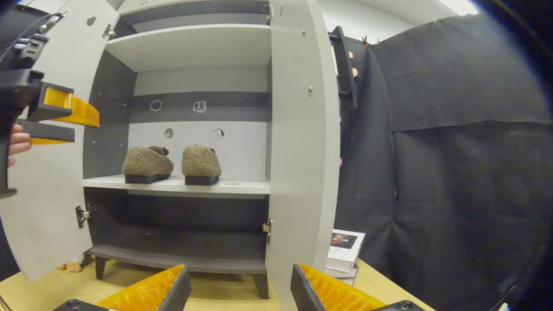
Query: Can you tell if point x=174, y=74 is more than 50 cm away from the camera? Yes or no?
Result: Yes
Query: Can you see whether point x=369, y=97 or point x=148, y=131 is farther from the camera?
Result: Point x=369, y=97
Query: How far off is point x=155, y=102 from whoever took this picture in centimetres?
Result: Around 64.2 cm
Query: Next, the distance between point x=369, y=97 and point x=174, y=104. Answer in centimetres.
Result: Around 96.6 cm
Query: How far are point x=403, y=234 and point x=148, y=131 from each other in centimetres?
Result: Around 132.0 cm
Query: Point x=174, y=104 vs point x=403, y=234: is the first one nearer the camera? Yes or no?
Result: Yes
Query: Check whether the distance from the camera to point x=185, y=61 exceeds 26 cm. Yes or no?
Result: Yes
